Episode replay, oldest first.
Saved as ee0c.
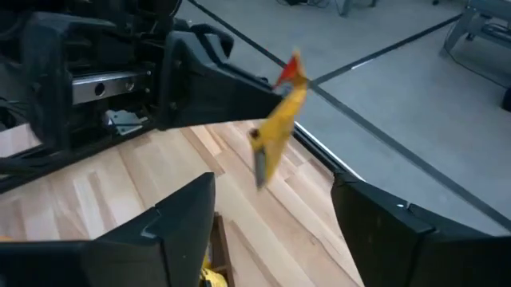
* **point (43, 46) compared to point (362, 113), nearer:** Point (43, 46).
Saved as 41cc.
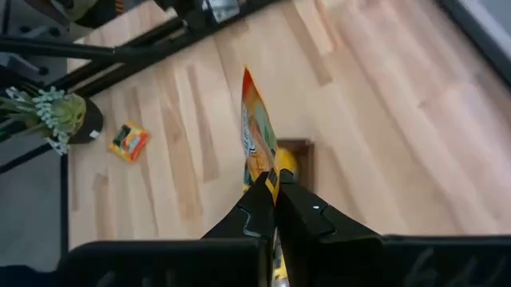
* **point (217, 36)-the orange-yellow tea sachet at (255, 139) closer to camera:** The orange-yellow tea sachet at (255, 139).
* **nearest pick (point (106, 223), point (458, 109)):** Point (458, 109).
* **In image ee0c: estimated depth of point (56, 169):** 20.9 inches.
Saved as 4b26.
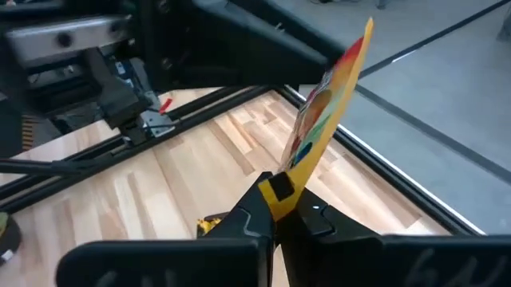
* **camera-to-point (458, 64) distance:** 84.6 inches.
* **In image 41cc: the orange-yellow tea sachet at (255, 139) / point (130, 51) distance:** 19.3 inches.
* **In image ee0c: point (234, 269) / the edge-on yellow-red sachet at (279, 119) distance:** 14.1 inches.
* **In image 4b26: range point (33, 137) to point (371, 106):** 98.7 inches.
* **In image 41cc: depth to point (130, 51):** 20.0 inches.
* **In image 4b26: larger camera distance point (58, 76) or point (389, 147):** Point (389, 147).
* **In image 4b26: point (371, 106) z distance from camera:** 74.8 inches.
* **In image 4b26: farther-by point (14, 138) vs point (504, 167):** 17.1 inches.
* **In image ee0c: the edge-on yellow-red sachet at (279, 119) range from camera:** 5.5 inches.
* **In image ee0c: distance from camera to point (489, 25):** 95.1 inches.
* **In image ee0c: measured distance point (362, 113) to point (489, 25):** 65.7 inches.
